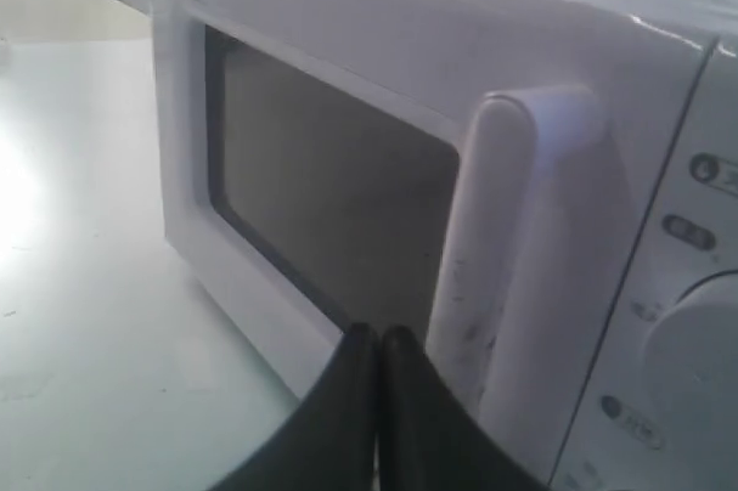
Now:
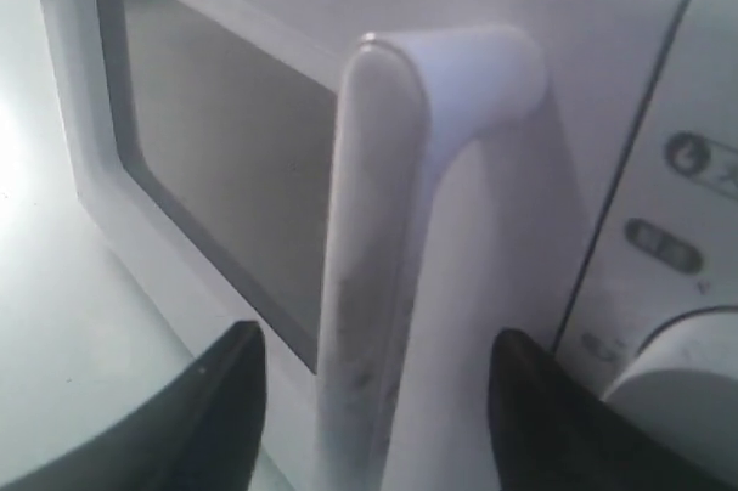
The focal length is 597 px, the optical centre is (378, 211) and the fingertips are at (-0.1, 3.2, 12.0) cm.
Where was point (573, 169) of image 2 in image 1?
[625, 182]
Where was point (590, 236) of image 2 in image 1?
[637, 228]
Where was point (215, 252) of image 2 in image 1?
[296, 277]
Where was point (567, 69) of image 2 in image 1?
[620, 114]
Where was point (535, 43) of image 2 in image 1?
[597, 96]
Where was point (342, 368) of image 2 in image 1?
[454, 327]
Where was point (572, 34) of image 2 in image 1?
[623, 90]
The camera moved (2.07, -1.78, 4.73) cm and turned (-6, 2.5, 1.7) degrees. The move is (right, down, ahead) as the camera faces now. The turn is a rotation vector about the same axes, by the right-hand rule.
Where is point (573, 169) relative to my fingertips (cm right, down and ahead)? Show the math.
Same point in image 1: (625, 182)
Lens distortion: small
Corrected for the turn = (625, 182) rotated by (6, -2.5, -1.7) degrees = (596, 113)
Disparity in y = 113 - 169 = -56 px
Pixels from centre = 113 - 211 = -98 px
Depth = (focal length * move down - pixels from centre * move ahead) / disparity = (597 * (-1.78) - (-98) * 4.73) / (-56) = (-1062.66 - (-463.54)) / (-56) = -599.12 / (-56) = 10.7 cm
Right of the camera = (x - centre x) * depth / focal length = (573 - 378) * 10.7 / 597 = 3.5 cm
Down from the camera = (y - centre y) * depth / focal length = (169 - 211) * 10.7 / 597 = -0.8 cm
Offset = (right, down, depth) - fingertips = (3.5, -0.8, 10.7) - (-0.1, 3.2, 12.0) = (3.6, -4.0, -1.3) cm
Would closing now pinch that exact spot? no
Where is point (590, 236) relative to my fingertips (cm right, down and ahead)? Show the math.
Same point in image 1: (637, 228)
Lens distortion: small
Corrected for the turn = (637, 228) rotated by (6, -2.5, -1.7) degrees = (607, 158)
Disparity in y = 158 - 236 = -78 px
Pixels from centre = 158 - 211 = -53 px
Depth = (focal length * move down - pixels from centre * move ahead) / disparity = (597 * (-1.78) - (-53) * 4.73) / (-78) = (-1062.66 - (-250.69)) / (-78) = -811.97 / (-78) = 10.4 cm
Right of the camera = (x - centre x) * depth / focal length = (590 - 378) * 10.4 / 597 = 3.7 cm
Down from the camera = (y - centre y) * depth / focal length = (236 - 211) * 10.4 / 597 = 0.4 cm
Offset = (right, down, depth) - fingertips = (3.7, 0.4, 10.4) - (-0.1, 3.2, 12.0) = (3.8, -2.8, -1.6) cm
Would closing now pinch that exact spot? no
